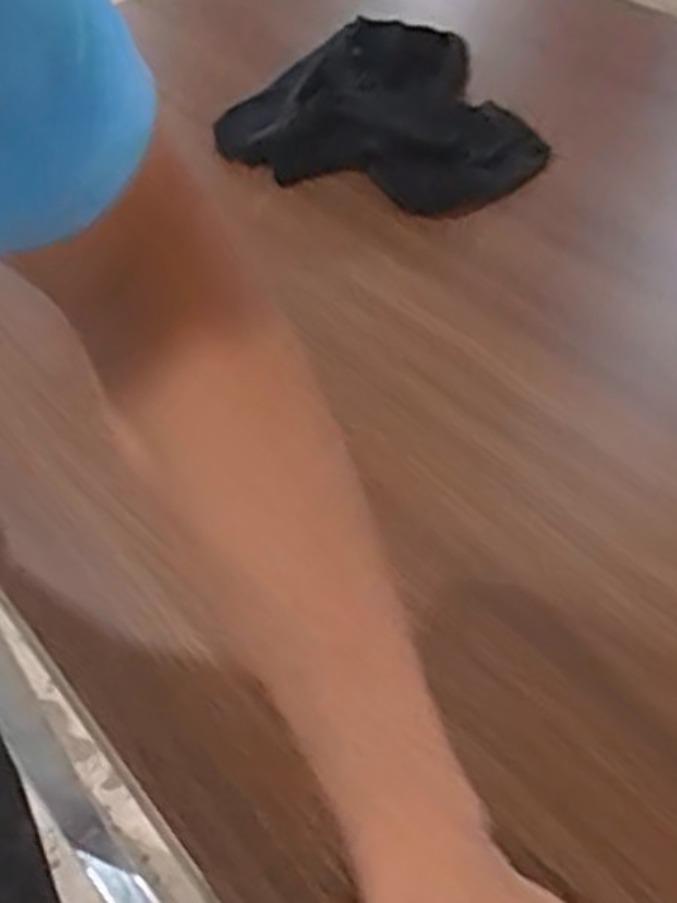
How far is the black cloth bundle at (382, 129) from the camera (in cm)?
78.9
